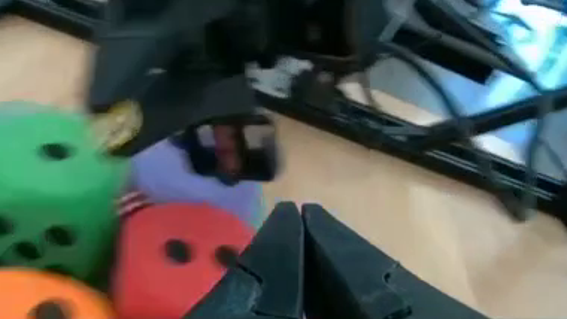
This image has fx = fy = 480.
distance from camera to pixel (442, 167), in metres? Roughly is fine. The camera is 0.61 m from pixel (442, 167).
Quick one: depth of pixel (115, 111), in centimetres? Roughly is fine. The camera is 17 cm from pixel (115, 111).
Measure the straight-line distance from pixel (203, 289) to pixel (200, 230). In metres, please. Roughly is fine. About 0.04 m apart.
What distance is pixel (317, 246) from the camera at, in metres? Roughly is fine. About 0.09 m from the camera.
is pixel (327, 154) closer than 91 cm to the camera Yes
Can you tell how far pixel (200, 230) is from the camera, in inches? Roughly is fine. Roughly 11 in.
